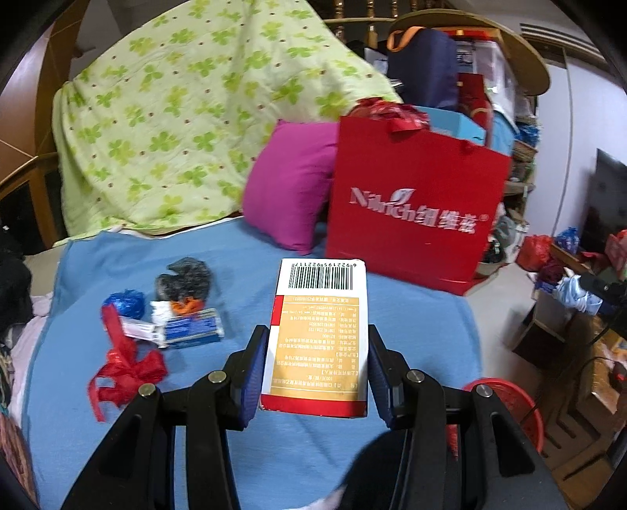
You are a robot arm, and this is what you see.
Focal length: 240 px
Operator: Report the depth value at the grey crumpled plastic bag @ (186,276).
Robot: 41.2 centimeters.
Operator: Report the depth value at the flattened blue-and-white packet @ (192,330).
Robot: 31.4 centimeters.
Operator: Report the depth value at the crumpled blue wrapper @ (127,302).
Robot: 33.9 centimeters.
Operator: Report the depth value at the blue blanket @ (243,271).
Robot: 51.2 centimeters.
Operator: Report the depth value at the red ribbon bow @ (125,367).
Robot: 24.0 centimeters.
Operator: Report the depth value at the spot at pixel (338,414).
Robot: 8.6 centimeters.
